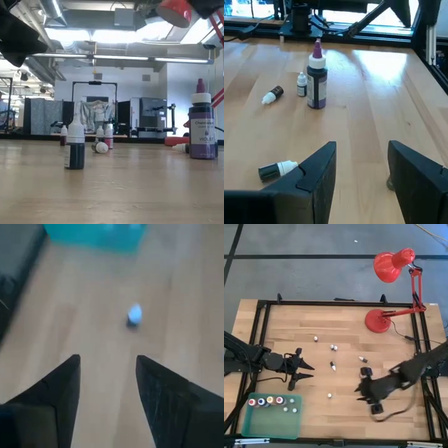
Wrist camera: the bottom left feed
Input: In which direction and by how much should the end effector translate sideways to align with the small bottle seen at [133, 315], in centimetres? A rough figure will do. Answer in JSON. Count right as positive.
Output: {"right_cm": 5}
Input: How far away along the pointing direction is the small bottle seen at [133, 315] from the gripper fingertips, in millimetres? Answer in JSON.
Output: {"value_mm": 173}
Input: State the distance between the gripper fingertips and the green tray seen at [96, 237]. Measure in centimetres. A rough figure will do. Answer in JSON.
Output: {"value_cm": 29}
